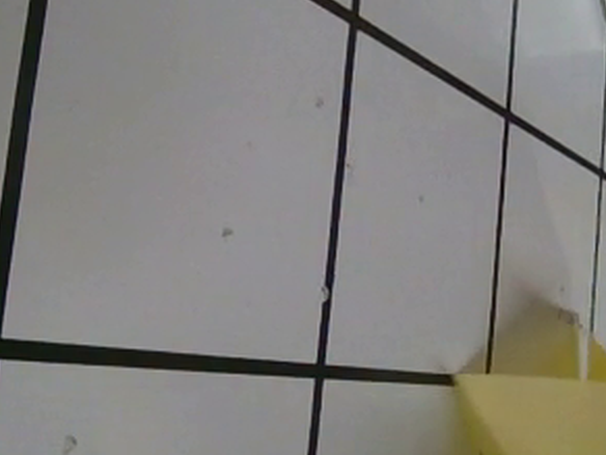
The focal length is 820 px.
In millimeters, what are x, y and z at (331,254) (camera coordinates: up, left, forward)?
(-8, -8, 229)

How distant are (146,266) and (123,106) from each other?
34 mm

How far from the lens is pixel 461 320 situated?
11.23 inches

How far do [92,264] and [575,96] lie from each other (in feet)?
0.872

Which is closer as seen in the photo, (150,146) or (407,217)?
(150,146)

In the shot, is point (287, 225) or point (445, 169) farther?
point (445, 169)

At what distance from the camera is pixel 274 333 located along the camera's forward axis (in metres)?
0.209

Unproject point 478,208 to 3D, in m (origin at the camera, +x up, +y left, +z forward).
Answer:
(0.006, -0.062, 0.295)

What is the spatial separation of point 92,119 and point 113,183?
14 millimetres

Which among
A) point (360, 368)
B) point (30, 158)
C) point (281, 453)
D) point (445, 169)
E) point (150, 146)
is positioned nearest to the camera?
point (30, 158)

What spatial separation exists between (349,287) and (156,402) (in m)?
0.075

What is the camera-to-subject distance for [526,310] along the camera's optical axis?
12.83 inches

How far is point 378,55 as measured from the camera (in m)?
0.247

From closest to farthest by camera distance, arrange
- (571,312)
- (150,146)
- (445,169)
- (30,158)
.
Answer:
(30,158) → (150,146) → (445,169) → (571,312)

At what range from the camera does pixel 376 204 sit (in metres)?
0.246

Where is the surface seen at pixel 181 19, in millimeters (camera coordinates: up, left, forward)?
(47, 28, 187)

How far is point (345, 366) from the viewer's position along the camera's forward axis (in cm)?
23.3

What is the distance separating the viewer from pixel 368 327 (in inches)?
9.51

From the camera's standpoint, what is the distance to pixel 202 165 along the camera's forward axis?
0.625 ft

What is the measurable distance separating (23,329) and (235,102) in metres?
0.077

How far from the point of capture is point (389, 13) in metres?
0.252

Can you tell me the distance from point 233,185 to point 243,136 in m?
0.013

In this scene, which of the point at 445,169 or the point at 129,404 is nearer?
the point at 129,404
